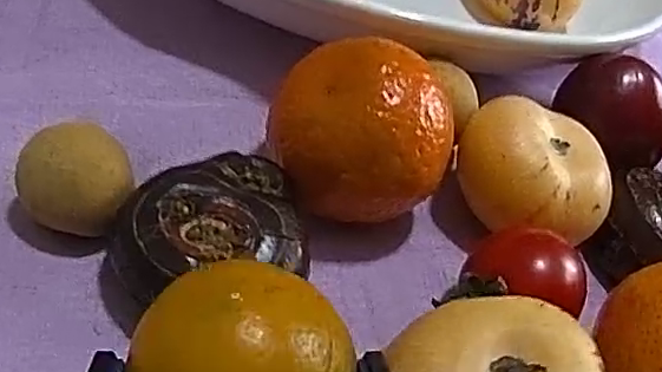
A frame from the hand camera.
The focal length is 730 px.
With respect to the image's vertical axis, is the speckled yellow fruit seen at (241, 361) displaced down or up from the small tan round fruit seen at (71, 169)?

down

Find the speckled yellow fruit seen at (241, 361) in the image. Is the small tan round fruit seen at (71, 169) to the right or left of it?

left

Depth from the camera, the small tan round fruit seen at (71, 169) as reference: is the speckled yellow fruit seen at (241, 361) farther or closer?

closer

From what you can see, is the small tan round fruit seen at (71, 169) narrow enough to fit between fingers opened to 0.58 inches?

no

